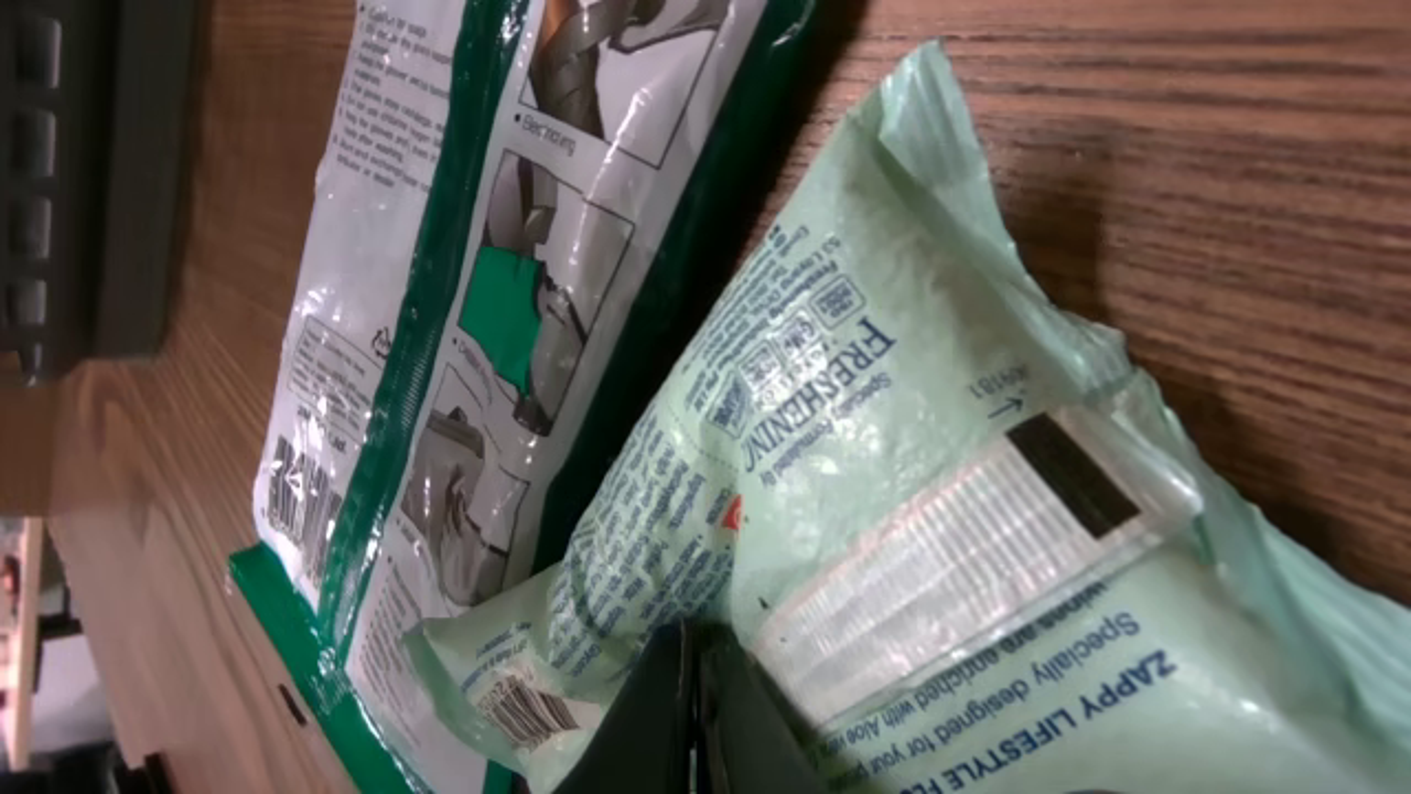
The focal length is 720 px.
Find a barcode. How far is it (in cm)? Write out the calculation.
Location: (532, 715)
Opposite edges: (497, 682), (550, 735)
Size in the image = √((550 − 497)² + (735 − 682)²) = 75 px
Real size ≈ 1.2 cm
Depth = focal length × real size / size in the image = 720 × 1.2 / 75 = 11.5 cm
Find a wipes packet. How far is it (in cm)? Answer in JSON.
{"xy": [909, 477], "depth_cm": 7.0}
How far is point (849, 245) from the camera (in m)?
0.077
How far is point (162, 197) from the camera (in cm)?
33.7
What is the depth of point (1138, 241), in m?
0.079
